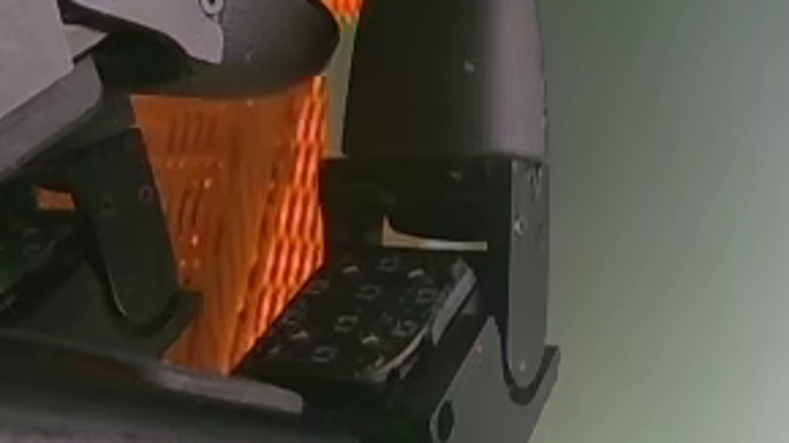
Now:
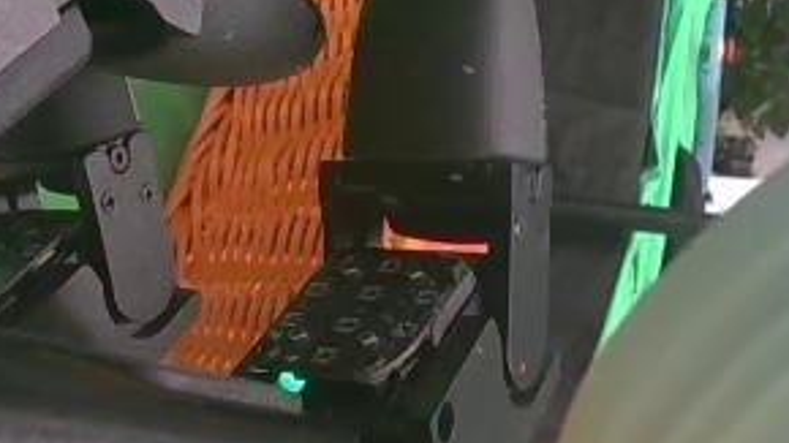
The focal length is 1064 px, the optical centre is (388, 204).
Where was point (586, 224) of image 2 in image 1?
hidden
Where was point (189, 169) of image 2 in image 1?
hidden
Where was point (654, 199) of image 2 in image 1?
hidden
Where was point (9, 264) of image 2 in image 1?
on the gripper
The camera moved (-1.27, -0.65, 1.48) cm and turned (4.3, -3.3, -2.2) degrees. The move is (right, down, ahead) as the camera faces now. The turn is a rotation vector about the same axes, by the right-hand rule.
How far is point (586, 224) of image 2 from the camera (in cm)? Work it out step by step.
Same point in image 1: hidden, so can't triangulate
Depth by eye ≈ 98.4 cm
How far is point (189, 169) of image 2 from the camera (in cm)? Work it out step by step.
Same point in image 1: hidden, so can't triangulate
Depth by eye ≈ 33.1 cm
